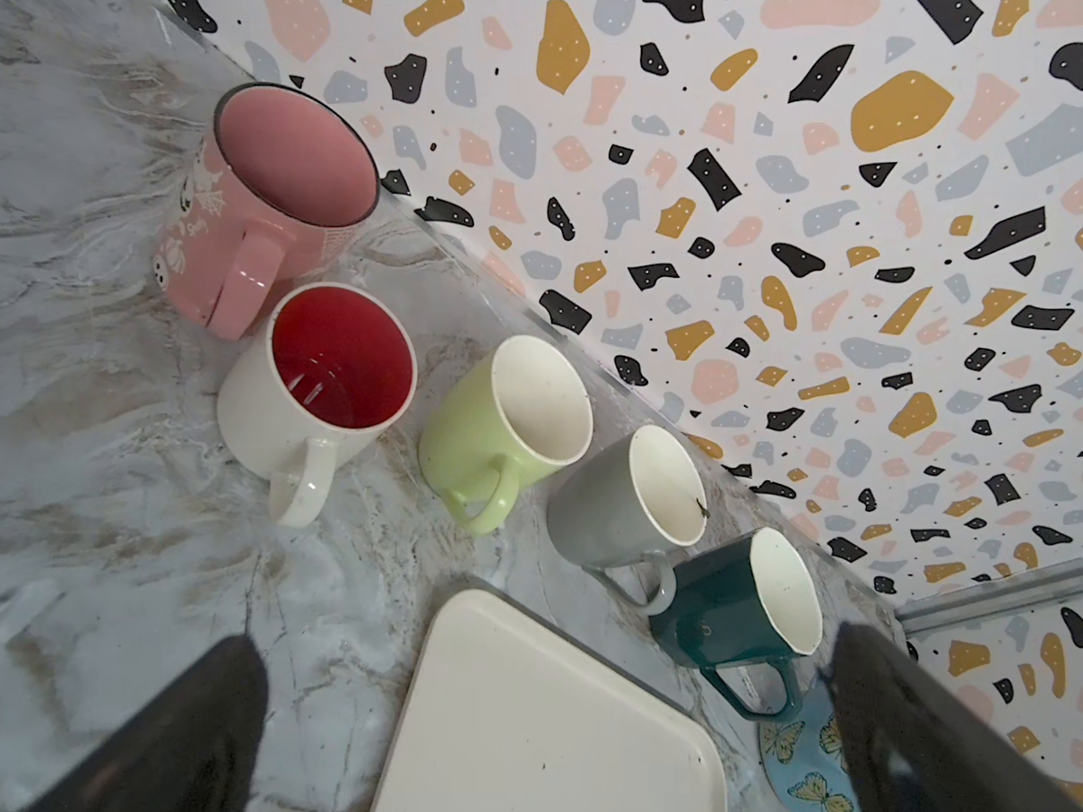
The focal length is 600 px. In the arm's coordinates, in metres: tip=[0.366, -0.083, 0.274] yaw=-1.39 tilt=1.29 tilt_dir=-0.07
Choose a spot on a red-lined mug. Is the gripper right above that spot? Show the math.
Red-lined mug: pixel (321, 384)
Going straight down, the gripper lands at: (124, 806)
Error right in the image ≈ 0.024 m
Error up in the image ≈ 0.199 m
Image right, in the arm's axes = (cos(yaw), sin(yaw)) = (cos(-1.39), sin(-1.39)) = (0.180, -0.984)
Image up, in the arm's axes = (-sin(yaw), cos(yaw)) = (0.984, 0.180)
Move = error right × image right + error up × image up = 0.024 × (0.180, -0.984) + 0.199 × (0.984, 0.180) = (0.200, 0.012) m
New position = tip + move = (0.366, -0.083) + (0.200, 0.012) = (0.566, -0.071) m
Length of the move = √(0.200² + 0.012²) = 0.200 m
Lined up (within 0.02 m)? 0.200 ≥ 0.02, so no
